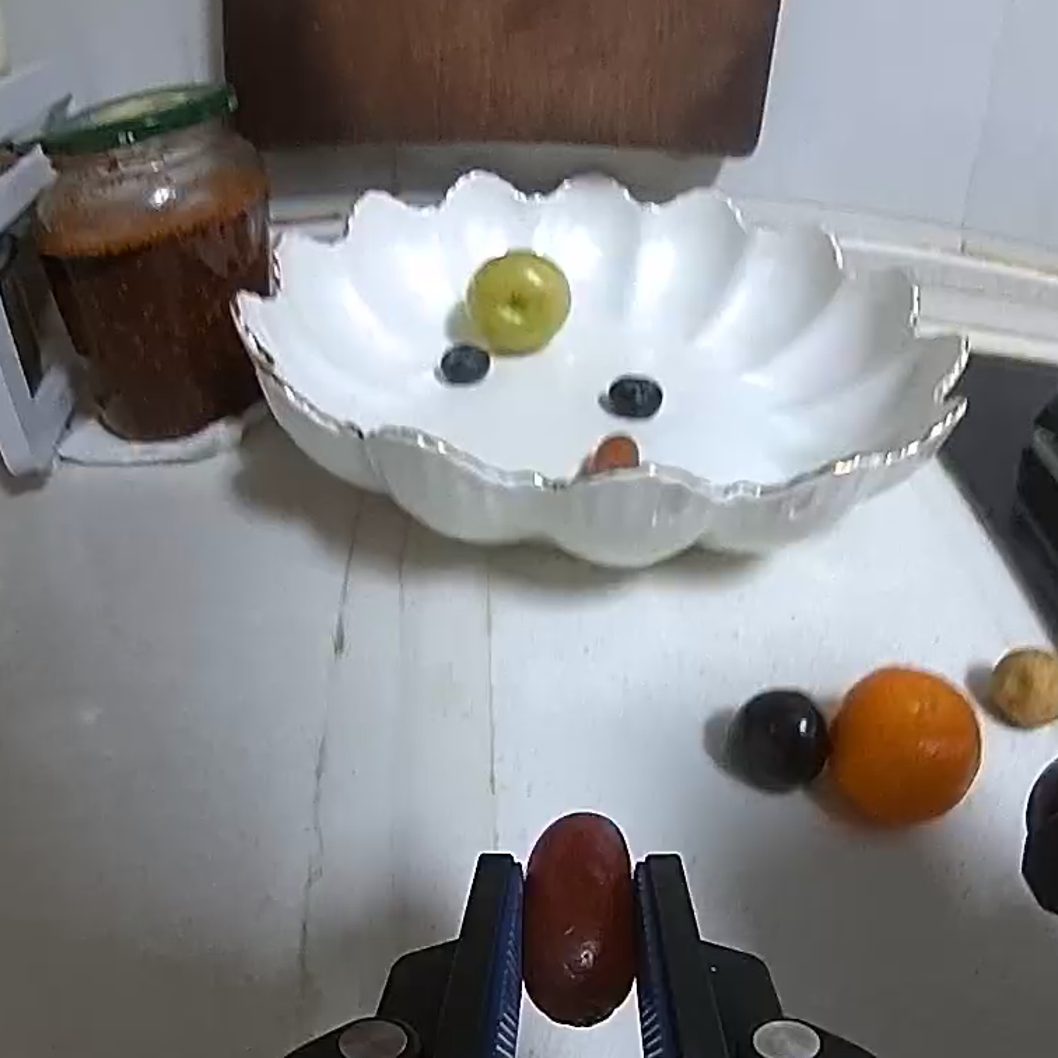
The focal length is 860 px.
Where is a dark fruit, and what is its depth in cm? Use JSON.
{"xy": [582, 868], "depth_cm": 12.1}
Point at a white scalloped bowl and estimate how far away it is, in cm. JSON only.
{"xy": [808, 388], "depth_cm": 36.7}
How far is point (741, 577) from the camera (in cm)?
30.0
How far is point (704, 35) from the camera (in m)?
0.329
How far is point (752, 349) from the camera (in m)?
0.393
